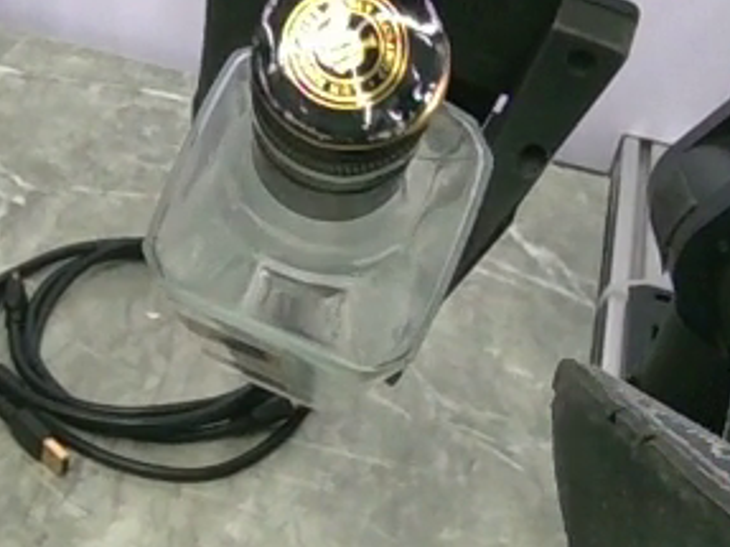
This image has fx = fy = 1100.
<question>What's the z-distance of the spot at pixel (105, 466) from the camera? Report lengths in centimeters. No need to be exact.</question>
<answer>approximately 45 centimeters</answer>
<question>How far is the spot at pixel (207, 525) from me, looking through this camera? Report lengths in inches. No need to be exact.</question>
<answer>approximately 17 inches</answer>
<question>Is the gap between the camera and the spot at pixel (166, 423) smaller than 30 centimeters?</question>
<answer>nope</answer>
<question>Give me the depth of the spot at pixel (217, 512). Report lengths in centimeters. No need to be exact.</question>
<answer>approximately 44 centimeters</answer>
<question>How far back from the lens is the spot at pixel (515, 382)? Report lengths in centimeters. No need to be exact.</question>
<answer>approximately 54 centimeters</answer>
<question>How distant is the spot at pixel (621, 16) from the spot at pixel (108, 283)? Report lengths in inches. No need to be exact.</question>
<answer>approximately 13 inches</answer>
